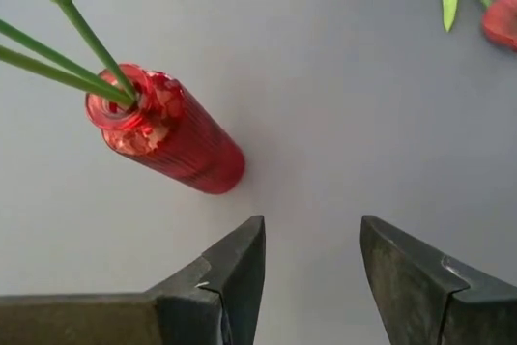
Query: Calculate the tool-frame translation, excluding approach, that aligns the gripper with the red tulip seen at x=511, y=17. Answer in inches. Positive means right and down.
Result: [6.5, -3.5]
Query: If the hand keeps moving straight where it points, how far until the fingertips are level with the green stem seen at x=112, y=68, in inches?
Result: 2.2
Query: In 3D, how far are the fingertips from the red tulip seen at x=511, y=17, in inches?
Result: 10.0
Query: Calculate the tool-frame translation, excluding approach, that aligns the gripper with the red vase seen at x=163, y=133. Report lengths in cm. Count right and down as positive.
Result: [-7.4, -2.1]
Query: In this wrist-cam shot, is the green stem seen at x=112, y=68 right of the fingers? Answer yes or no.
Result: no
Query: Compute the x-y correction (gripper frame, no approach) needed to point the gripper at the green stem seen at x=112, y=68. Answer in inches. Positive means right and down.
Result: [-3.5, -2.1]
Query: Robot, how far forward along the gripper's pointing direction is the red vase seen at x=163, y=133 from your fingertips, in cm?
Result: 6.5
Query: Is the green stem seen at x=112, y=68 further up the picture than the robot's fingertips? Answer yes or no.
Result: yes
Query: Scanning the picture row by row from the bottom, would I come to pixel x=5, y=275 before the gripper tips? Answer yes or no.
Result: yes
